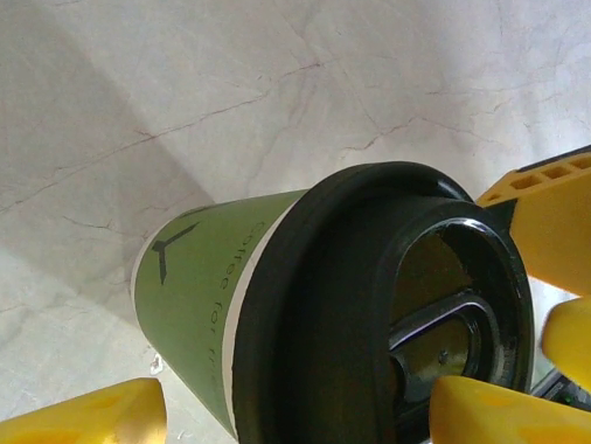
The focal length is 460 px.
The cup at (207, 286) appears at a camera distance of 12 centimetres.
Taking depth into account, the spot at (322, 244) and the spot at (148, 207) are 11 centimetres apart.
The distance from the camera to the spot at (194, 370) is 12 centimetres.
